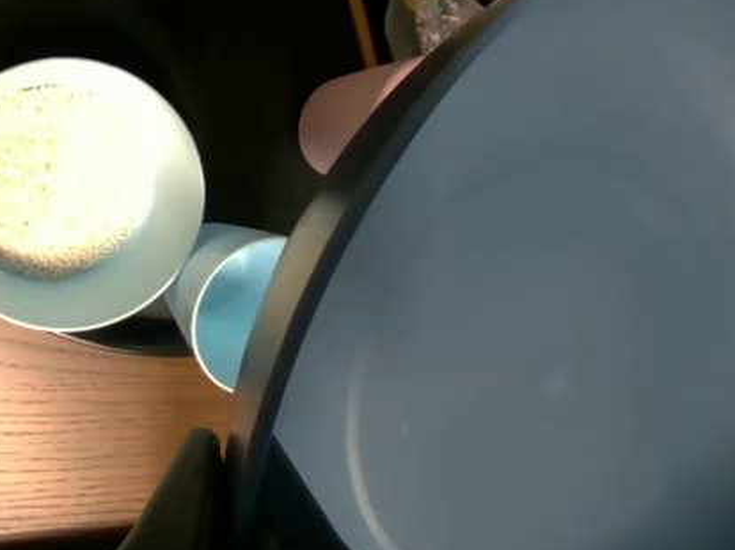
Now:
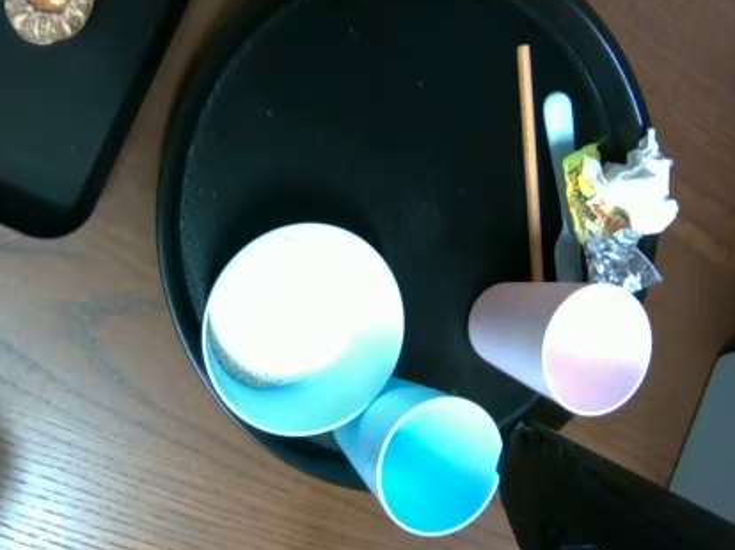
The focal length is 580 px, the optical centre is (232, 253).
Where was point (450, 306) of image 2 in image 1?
[274, 123]
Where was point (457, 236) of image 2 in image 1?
[263, 35]
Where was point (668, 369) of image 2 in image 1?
hidden
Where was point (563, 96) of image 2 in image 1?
out of view
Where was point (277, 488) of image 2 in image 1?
[124, 375]
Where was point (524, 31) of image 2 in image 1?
out of view
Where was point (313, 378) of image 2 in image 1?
[122, 250]
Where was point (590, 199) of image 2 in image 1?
out of view
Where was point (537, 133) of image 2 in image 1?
out of view
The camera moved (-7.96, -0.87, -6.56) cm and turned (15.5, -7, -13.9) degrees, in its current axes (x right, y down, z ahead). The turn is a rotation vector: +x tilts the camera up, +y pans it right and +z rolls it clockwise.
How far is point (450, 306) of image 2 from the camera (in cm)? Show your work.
Same point in image 1: (274, 123)
Lens distortion: small
With the camera's turn undone = (274, 123) rotated by (-15.5, 7, 13.9) degrees = (356, 302)
Parallax in x = 356 − 450 = -94 px
Pixels from centre = 356 − 232 = 124 px
Depth = (focal length × move right − pixels from centre × move ahead) ÷ parallax = (580 × (-7.96) − 124 × (-6.56)) ÷ (-94) = (-4616.8 − (-813.44)) ÷ (-94) = -3803.36 ÷ (-94) = 40.5 cm
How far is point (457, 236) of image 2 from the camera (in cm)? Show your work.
Same point in image 1: (263, 35)
Lens distortion: small
With the camera's turn undone = (263, 35) rotated by (-15.5, 7, 13.9) degrees = (362, 219)
Parallax in x = 362 − 457 = -95 px
Pixels from centre = 362 − 232 = 130 px
Depth = (focal length × move right − pixels from centre × move ahead) ÷ parallax = (580 × (-7.96) − 130 × (-6.56)) ÷ (-95) = (-4616.8 − (-852.8)) ÷ (-95) = -3764 ÷ (-95) = 39.6 cm
